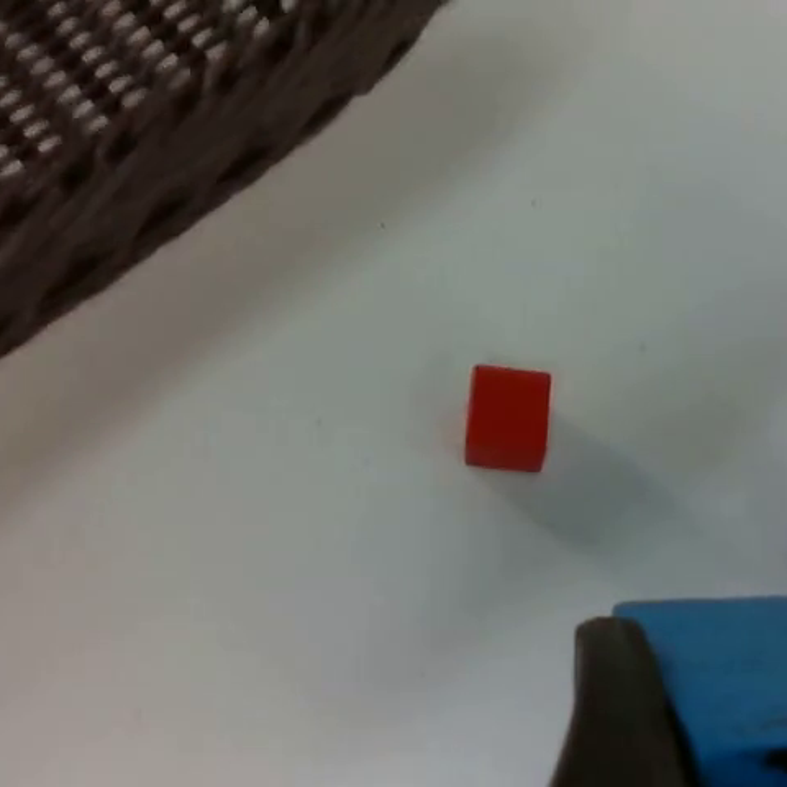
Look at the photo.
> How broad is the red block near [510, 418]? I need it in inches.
1.1 inches
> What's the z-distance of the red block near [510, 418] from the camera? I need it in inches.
13.6 inches
